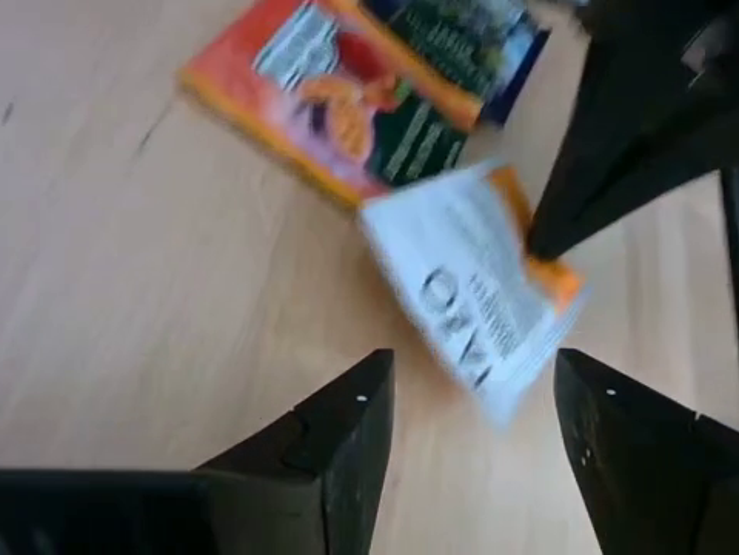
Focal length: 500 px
point (350, 396) observed depth: 3 inches.
point (234, 339) observed depth: 5 inches.
point (439, 350) observed depth: 5 inches.
point (182, 250) observed depth: 5 inches.
